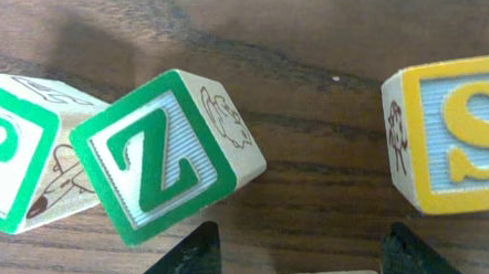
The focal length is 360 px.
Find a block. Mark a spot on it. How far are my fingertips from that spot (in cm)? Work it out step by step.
Where the fingertips would meet: at (295, 243), depth ≈ 9.5 cm
Block: at (477, 128), depth ≈ 7.0 cm
Forward = object depth - fingertip depth = 7.0 - 9.5 = -2.5 cm
Right of the fingertips ≈ 3.6 cm
Down from the fingertips ≈ -3.1 cm
Distance = √(forward² + right² + down²) = √((-2.5)² + 3.6² + (-3.1)²) = 5.4 cm
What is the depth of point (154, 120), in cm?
7.7
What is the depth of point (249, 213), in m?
0.106
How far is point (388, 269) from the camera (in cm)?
9.0
